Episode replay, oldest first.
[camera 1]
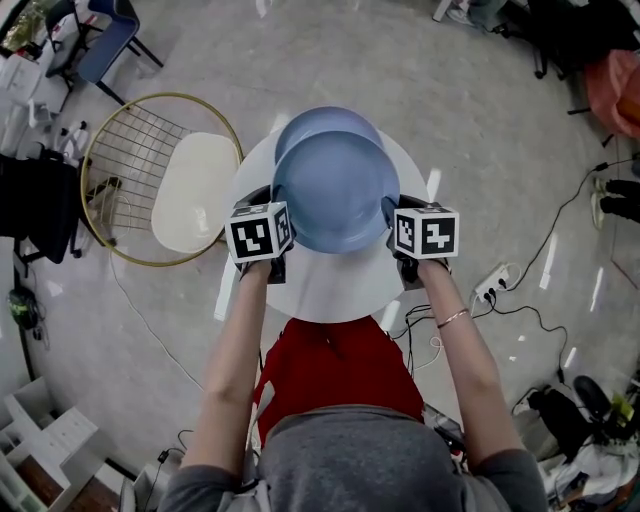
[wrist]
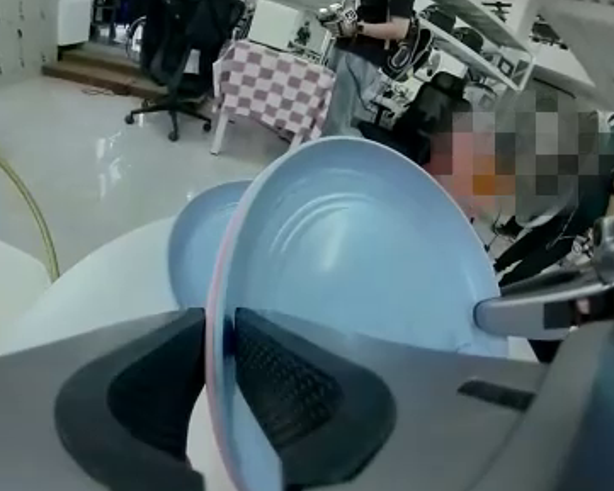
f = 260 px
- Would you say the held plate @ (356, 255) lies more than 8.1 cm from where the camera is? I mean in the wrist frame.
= Yes.
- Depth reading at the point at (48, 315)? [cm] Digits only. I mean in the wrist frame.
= 12.9
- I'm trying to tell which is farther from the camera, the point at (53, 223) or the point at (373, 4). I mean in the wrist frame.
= point at (373, 4)
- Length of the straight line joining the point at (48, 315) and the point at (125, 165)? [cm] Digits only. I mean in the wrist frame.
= 134.6
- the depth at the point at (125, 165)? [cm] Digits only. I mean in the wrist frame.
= 110.8
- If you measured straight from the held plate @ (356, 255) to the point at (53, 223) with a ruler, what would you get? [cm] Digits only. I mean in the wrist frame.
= 118.3
